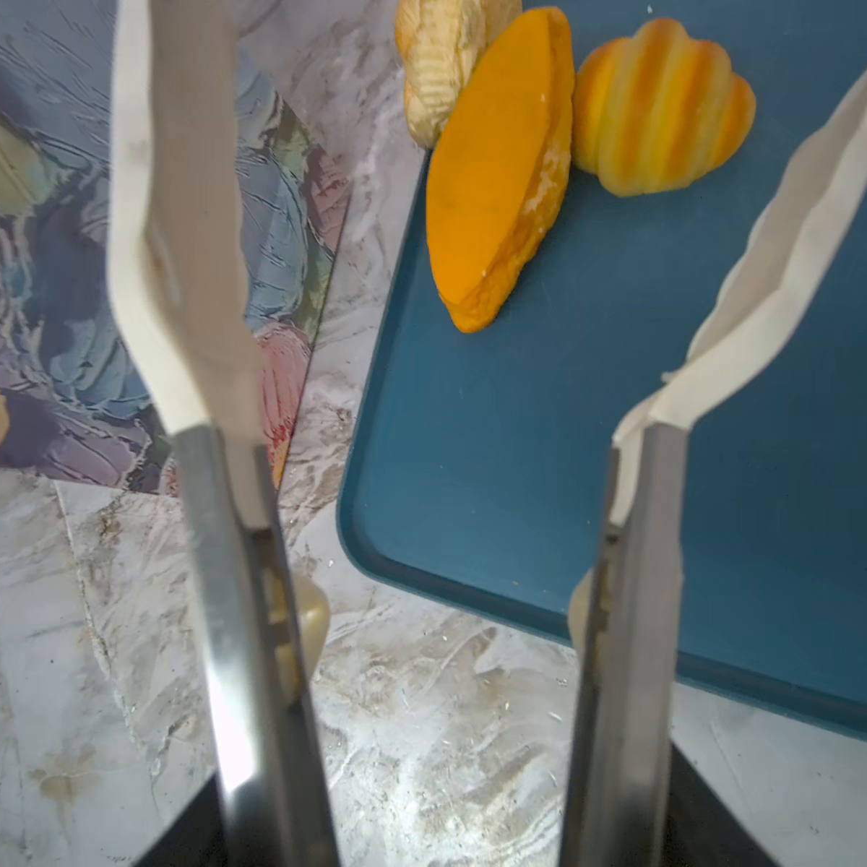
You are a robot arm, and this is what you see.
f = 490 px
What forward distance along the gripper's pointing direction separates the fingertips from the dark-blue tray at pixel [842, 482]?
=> About 103mm along the axis.
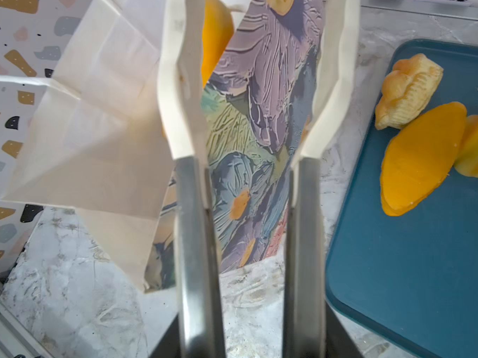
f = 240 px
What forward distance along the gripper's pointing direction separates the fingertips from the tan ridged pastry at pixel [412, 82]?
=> About 214mm along the axis.
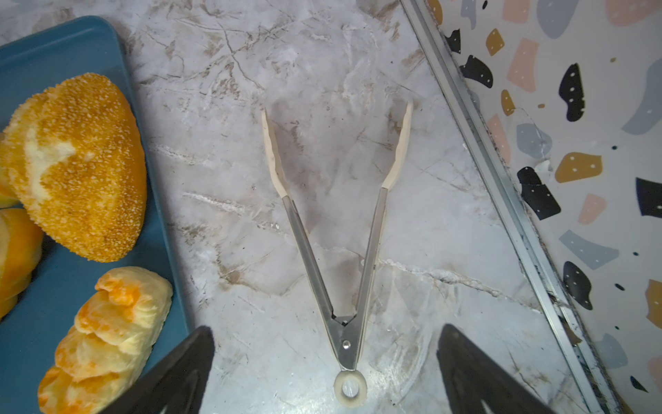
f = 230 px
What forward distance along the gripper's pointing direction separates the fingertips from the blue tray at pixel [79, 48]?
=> About 258mm along the axis.
